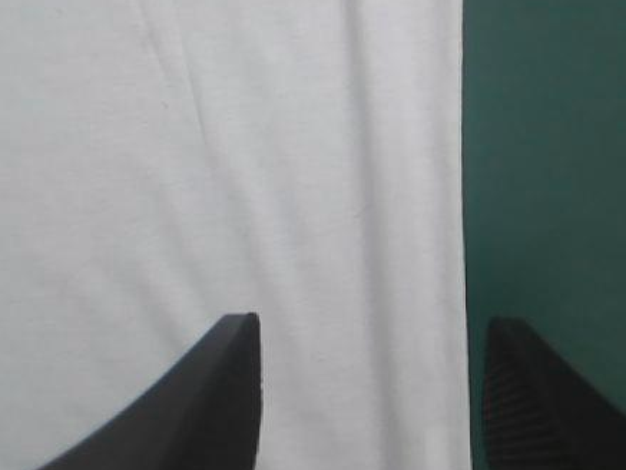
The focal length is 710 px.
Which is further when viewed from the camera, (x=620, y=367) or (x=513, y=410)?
(x=620, y=367)

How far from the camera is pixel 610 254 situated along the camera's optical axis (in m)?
0.31

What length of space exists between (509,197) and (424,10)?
9.8 cm

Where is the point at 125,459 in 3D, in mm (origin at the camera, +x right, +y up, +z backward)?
(-20, -24, -80)

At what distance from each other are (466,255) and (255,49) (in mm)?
142

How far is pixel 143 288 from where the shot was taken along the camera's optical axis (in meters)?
0.35

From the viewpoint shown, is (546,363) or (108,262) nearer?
(546,363)

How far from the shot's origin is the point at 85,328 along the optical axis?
0.35 meters

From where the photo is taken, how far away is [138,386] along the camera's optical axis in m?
0.35

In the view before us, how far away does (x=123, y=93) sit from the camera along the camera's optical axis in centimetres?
35.8

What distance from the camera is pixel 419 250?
0.33m

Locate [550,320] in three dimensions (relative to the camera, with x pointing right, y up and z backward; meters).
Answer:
(0.107, -0.038, -0.317)

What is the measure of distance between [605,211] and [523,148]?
0.05 m

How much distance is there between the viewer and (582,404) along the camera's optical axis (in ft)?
0.29

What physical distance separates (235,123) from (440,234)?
0.367 ft

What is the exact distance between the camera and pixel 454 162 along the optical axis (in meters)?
0.32

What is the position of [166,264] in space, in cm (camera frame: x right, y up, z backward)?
(-7.0, -1.4, -34.7)

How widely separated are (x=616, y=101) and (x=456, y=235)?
0.315 feet

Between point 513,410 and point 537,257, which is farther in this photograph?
point 537,257

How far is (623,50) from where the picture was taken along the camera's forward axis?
1.028 ft

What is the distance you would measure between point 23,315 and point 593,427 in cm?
32.7
